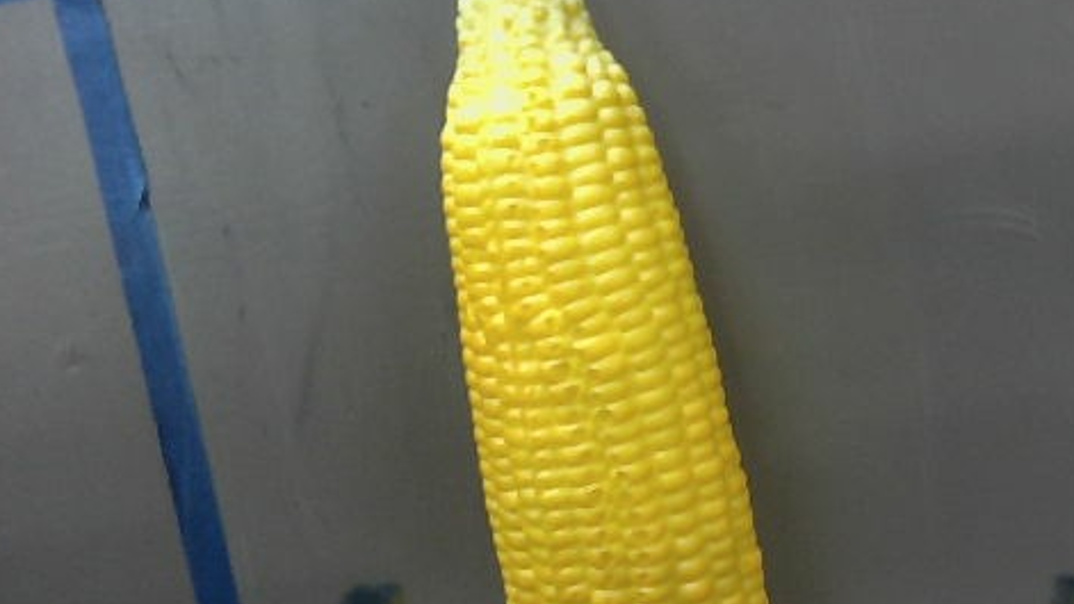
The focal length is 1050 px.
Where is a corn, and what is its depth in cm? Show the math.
Position in the image: (603, 438)
Edge pixels: (465, 374), (706, 325)
Size in the image = √((706 − 465)² + (374 − 325)²) = 246 px
Physical size ≈ 4.6 cm
Depth = focal length × physical size ÷ size in the image = 1050 × 4.6 ÷ 246 = 19.6 cm
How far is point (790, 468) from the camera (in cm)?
23.2
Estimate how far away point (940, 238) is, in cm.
22.2
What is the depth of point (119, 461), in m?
0.23
